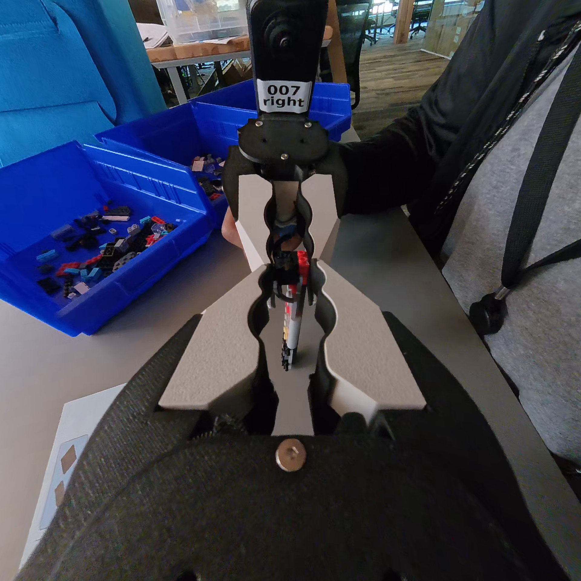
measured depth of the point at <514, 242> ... 187 mm
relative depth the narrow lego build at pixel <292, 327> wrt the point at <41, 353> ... -84 mm
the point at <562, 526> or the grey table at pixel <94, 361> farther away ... The grey table at pixel <94, 361>
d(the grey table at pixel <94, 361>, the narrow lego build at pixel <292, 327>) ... 223 mm
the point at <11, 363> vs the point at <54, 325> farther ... The point at <11, 363>
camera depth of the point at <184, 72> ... 2663 mm
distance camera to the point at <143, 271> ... 280 mm
